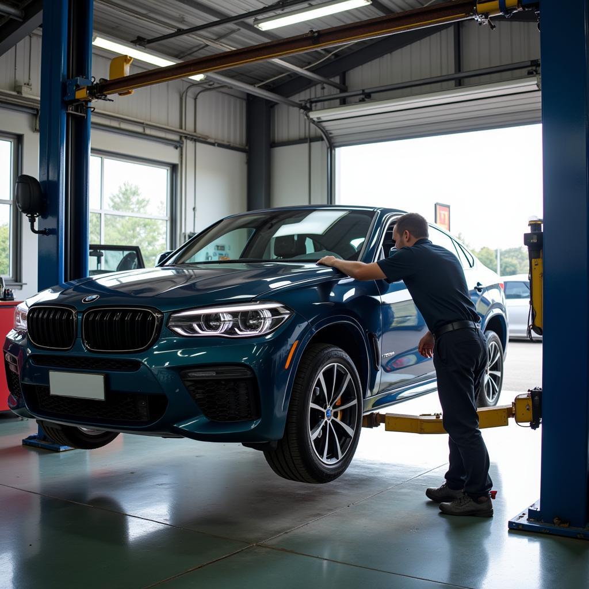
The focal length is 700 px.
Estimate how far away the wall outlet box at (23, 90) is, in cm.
1234.4
